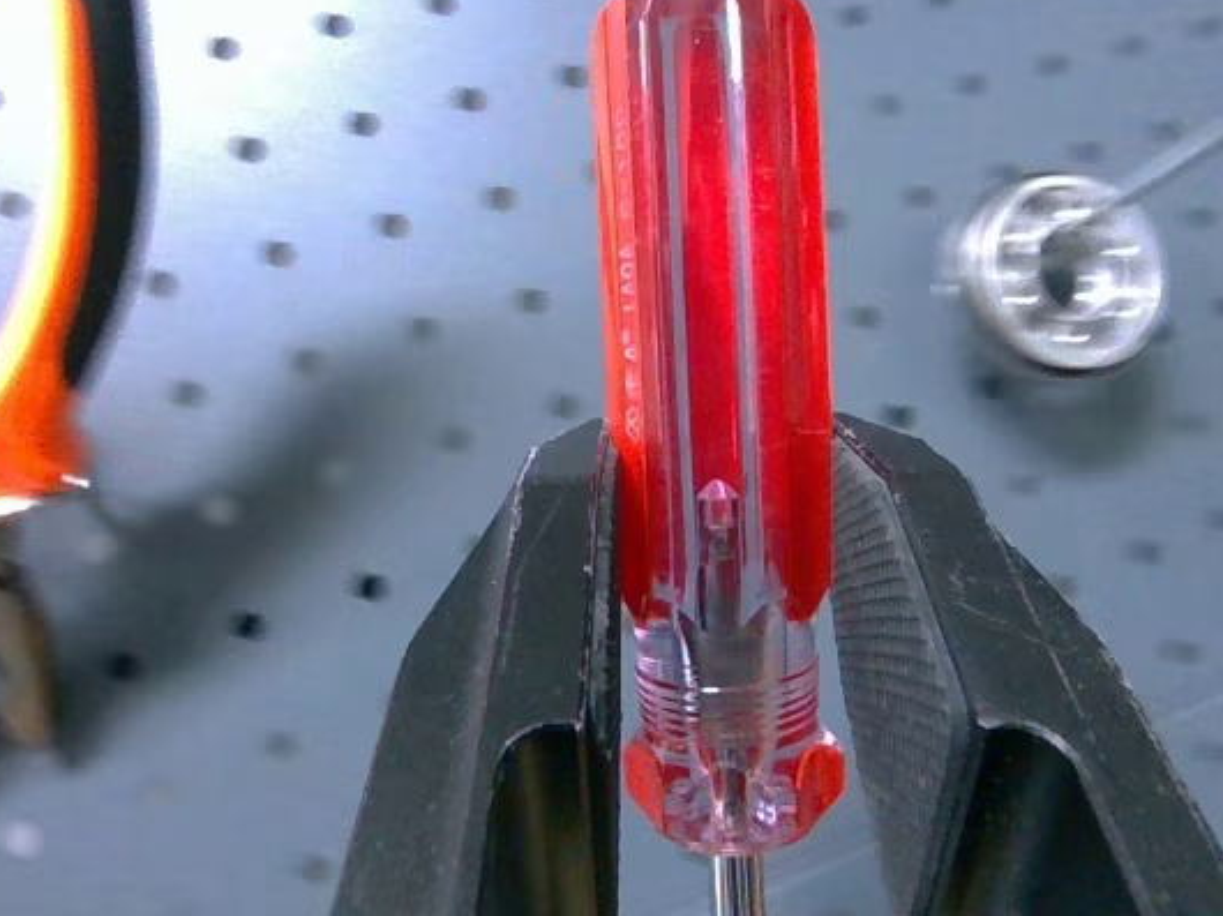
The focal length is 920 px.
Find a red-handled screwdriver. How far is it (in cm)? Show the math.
Position in the image: (704, 51)
Opposite edges: (616, 446), (828, 437)
Apparent span = sqrt((828 - 616)**2 + (446 - 437)**2) = 212 px
Physical span ~ 2.1 cm
Distance = focal length * physical span / apparent span = 920 * 2.1 / 212 = 9.1 cm
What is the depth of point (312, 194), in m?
0.209
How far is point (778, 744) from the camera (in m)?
0.094
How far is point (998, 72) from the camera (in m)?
0.235
